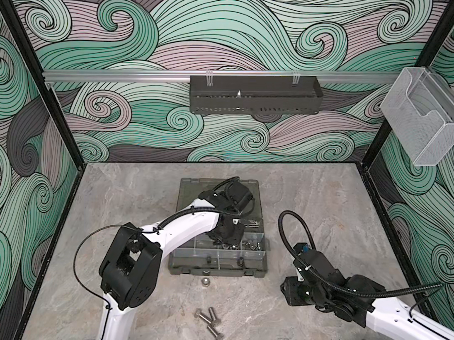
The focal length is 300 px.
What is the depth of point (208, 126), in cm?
114.3
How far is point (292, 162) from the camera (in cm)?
125.9
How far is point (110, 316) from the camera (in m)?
0.567
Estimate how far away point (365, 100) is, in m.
1.060
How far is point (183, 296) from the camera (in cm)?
88.9
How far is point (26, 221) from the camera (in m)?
0.929
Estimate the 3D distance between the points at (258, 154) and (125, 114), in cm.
54.5
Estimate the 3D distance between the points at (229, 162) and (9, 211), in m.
0.795
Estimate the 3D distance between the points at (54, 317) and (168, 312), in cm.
32.2
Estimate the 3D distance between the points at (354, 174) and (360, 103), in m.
0.286
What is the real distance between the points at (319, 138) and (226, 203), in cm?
69.2
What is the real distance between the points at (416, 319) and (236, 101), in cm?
68.3
